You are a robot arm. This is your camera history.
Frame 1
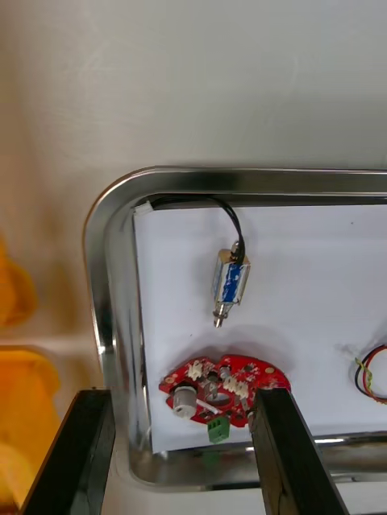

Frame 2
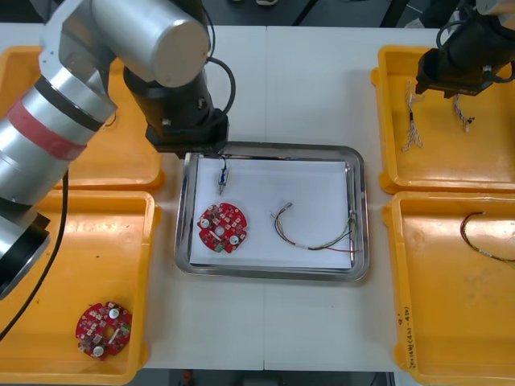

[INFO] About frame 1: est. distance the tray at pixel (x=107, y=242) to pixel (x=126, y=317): 5.7 cm
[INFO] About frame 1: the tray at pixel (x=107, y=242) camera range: 14.8 cm
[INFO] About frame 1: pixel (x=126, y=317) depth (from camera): 18.5 cm
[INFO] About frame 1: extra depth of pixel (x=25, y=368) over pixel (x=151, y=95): 6.2 cm
